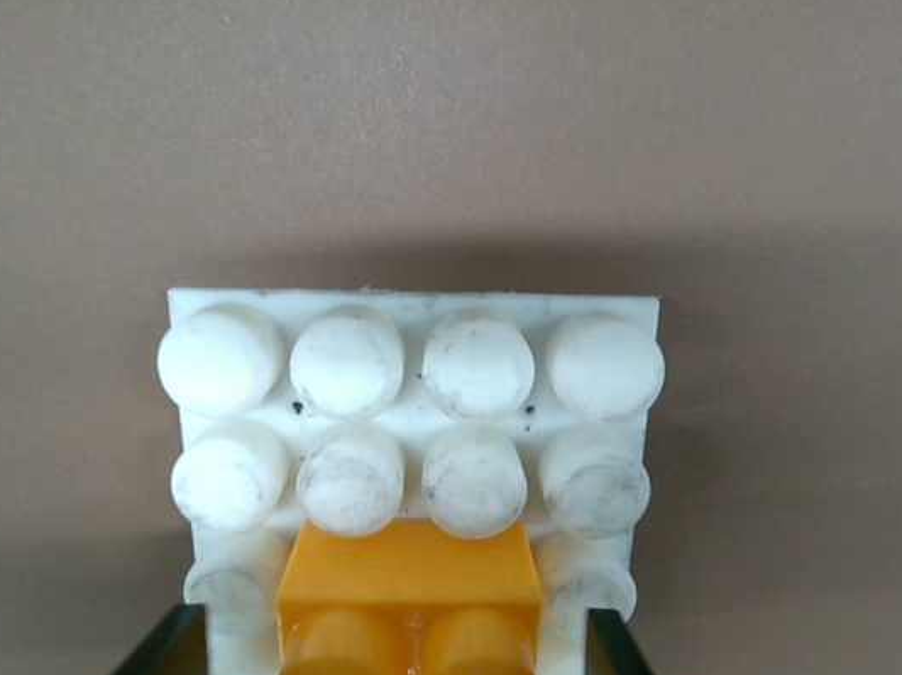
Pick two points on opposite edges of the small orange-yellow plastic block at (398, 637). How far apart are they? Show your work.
Physical size: about 6.0 cm
Opposite edges: (281, 637), (537, 637)
Apparent size = 537 - 281 = 256 px
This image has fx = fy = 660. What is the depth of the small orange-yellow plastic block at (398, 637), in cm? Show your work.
Depth = focal length * physical size / apparent size = 660 * 6.0 / 256 = 15.5 cm
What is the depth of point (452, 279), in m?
0.177
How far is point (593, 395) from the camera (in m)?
0.156
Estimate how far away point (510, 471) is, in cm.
16.8
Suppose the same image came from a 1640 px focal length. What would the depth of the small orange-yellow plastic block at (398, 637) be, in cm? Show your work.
Depth = focal length * physical size / apparent size = 1640 * 6.0 / 256 = 38.4 cm
